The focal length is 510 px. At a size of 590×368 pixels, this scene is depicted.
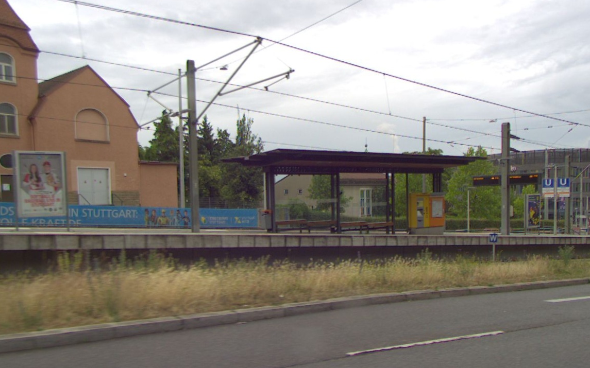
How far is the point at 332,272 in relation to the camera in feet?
35.0

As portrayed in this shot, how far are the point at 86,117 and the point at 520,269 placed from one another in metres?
36.9

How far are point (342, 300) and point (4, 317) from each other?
5696mm

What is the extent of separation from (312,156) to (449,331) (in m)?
12.4

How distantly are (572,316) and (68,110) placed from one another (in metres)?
40.0

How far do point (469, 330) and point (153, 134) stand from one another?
62.1 meters

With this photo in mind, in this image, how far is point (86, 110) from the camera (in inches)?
1655

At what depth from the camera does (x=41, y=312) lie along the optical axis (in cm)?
667

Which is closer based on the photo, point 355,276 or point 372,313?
point 372,313

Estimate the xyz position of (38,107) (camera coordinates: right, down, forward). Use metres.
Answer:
(-19.69, -5.65, 38.45)

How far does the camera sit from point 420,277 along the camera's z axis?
12232 mm

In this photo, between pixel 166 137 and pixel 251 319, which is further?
pixel 166 137

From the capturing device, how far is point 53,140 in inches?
1544

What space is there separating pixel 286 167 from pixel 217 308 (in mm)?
12288

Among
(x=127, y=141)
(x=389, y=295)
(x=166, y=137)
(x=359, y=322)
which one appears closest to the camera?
(x=359, y=322)

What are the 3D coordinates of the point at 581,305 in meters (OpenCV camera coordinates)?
(5.53, 2.27, 10.00)

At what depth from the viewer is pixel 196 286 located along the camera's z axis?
27.7 ft

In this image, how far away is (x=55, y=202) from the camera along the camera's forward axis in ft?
49.0

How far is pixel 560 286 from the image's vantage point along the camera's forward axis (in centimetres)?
1290

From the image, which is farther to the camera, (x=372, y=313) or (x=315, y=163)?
(x=315, y=163)

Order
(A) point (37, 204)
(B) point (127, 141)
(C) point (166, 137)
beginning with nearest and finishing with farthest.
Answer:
(A) point (37, 204) → (B) point (127, 141) → (C) point (166, 137)

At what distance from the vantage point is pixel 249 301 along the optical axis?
28.0 feet

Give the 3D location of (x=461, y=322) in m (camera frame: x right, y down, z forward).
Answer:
(2.53, 2.04, 7.73)
